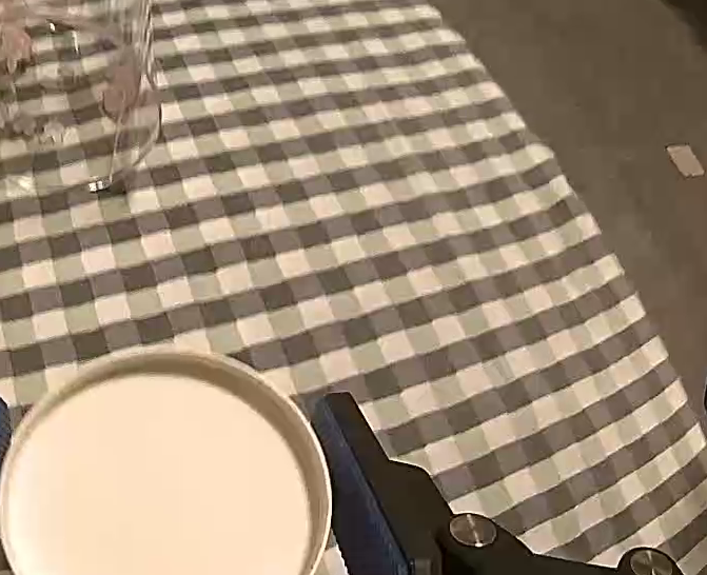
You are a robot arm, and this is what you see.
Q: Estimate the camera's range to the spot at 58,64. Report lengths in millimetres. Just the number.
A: 236
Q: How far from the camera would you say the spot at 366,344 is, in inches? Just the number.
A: 8.1
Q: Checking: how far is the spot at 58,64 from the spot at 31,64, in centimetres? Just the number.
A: 1.2
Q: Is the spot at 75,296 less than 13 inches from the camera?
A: Yes.
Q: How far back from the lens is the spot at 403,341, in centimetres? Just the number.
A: 21.0
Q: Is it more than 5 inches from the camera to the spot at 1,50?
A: Yes.
